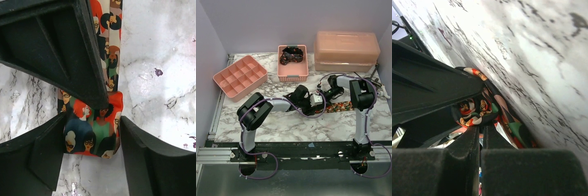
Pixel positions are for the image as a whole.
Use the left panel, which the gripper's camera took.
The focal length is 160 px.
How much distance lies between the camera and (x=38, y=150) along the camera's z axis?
82mm

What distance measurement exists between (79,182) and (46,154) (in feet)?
0.245

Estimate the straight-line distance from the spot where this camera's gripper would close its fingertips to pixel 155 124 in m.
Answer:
0.063

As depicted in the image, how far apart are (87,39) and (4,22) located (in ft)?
0.148

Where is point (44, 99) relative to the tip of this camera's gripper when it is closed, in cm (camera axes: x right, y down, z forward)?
(-4.5, -1.9, 0.6)

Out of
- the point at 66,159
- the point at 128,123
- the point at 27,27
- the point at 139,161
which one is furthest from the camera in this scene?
the point at 66,159

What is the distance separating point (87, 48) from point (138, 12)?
0.100 m

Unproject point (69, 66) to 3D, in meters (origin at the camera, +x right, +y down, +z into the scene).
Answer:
(-0.020, -0.022, 0.110)

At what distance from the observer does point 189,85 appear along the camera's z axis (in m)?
0.158

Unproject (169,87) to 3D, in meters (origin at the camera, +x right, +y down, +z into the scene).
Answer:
(0.071, -0.010, 0.157)

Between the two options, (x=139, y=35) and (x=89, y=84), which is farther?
(x=139, y=35)

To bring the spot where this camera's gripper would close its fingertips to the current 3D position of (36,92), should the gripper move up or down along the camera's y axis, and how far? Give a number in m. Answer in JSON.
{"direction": "up", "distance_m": 0.026}

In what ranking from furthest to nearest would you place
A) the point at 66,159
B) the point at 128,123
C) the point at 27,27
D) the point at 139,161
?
the point at 66,159 > the point at 128,123 > the point at 27,27 > the point at 139,161

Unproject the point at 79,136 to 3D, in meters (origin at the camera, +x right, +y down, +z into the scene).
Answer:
(-0.015, 0.030, 0.124)

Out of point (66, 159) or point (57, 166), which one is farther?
point (66, 159)

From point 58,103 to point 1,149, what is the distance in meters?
0.091

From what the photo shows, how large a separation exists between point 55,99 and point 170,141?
0.389ft

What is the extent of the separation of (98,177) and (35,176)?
0.286 feet

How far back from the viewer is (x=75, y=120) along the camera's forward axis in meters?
0.127

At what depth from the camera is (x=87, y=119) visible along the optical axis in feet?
0.417

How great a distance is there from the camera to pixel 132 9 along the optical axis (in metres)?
0.162

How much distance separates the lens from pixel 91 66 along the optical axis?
0.109 m

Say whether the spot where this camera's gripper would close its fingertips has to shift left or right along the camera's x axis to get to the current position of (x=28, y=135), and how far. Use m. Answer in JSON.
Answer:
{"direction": "left", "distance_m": 0.034}

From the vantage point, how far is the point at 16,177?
2.47 inches

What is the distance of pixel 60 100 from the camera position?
15.5 centimetres

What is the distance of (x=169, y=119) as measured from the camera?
0.155 m
